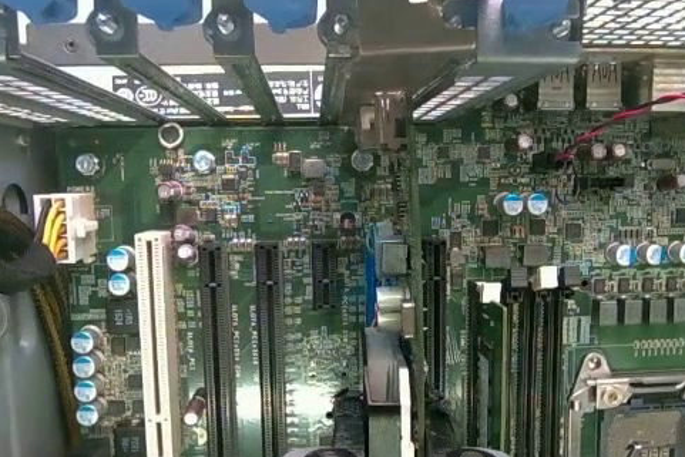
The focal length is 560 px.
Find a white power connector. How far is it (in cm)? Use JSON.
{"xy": [80, 227], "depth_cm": 18.6}
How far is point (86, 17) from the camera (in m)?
0.096
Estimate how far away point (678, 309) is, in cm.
22.2
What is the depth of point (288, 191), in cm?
20.9
